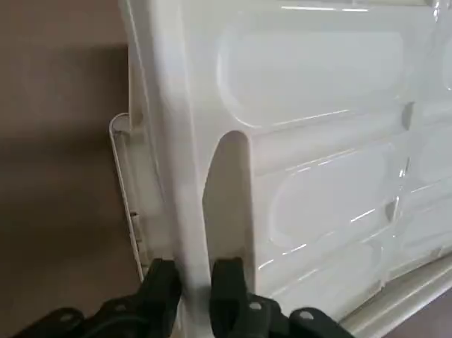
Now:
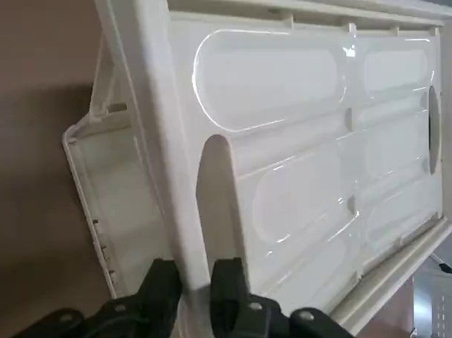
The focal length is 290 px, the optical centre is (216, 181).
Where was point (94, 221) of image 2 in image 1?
[132, 214]
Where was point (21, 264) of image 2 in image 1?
[59, 247]
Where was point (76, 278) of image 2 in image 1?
[109, 267]
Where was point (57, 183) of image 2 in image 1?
[100, 172]
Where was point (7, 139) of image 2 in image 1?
[56, 124]
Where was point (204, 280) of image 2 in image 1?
moved
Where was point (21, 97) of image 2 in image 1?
[72, 82]
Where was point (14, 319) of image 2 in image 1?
[50, 297]
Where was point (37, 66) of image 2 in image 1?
[91, 50]
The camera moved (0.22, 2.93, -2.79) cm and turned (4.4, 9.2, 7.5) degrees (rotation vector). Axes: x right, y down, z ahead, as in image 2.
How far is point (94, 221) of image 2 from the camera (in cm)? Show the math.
In image 1: (132, 214)
Lens distortion: small
Corrected for the turn = (132, 214) rotated by (-4.4, -9.2, -7.5) degrees = (84, 254)
Disparity in y = 254 - 221 = 33 px
Pixels from centre = 254 - 181 = 73 px
Depth = (focal length * move down - pixels from centre * move ahead) / disparity = (290 * 2.93 - 73 * (-2.79)) / 33 = (849.7 - (-203.67)) / 33 = 1053.37 / 33 = 31.9 cm
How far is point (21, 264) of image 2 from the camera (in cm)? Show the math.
In image 1: (59, 247)
Lens distortion: small
Corrected for the turn = (59, 247) rotated by (-4.4, -9.2, -7.5) degrees = (1, 306)
Disparity in y = 306 - 264 = 42 px
Pixels from centre = 306 - 181 = 125 px
Depth = (focal length * move down - pixels from centre * move ahead) / disparity = (290 * 2.93 - 125 * (-2.79)) / 42 = (849.7 - (-348.75)) / 42 = 1198.45 / 42 = 28.5 cm
